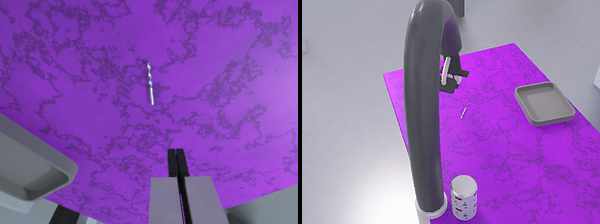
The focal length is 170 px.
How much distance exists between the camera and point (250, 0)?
0.514ft

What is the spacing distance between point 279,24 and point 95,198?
0.448 meters

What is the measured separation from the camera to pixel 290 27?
0.166 metres

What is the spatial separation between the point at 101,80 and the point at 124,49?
0.052 meters

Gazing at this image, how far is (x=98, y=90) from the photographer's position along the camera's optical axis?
0.738 feet

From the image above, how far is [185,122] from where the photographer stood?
0.804ft

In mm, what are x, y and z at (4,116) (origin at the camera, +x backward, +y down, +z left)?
(-260, 7, 215)

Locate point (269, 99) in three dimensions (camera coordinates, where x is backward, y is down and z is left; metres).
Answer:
(-0.214, -0.017, -0.162)

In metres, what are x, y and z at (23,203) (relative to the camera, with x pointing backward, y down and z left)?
(-1.331, 0.709, 0.969)

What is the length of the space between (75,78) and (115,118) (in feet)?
0.248

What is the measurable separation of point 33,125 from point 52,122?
0.104 feet

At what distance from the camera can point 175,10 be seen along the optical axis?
167 mm

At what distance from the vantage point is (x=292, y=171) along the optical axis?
0.293 meters

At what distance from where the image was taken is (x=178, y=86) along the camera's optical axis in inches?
8.38

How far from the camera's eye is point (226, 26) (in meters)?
0.171

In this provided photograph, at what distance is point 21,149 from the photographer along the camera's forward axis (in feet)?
0.982

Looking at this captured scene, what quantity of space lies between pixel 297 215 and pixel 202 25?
2.872m
